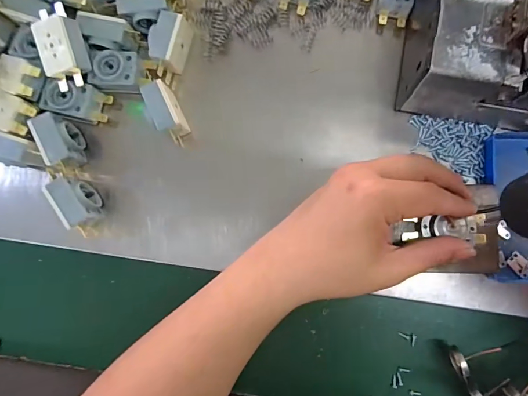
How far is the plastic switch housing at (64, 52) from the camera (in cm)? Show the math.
Edge pixels: (54, 5), (83, 86)
Actual size ≈ 6.3 cm
Apparent size = √((83 − 54)² + (86 − 5)²) = 86 px
Focal length ≈ 360 px
Depth = focal length × actual size ÷ apparent size = 360 × 6.3 ÷ 86 = 26.4 cm
